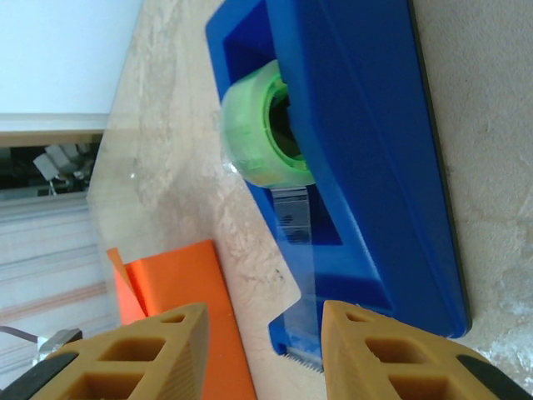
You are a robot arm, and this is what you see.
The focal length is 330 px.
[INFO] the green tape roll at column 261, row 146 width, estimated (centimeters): 2
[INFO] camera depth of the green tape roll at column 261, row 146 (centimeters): 10
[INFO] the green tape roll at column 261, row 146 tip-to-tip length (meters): 0.04
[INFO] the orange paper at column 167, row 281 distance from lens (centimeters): 27
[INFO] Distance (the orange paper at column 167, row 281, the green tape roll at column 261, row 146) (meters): 0.20
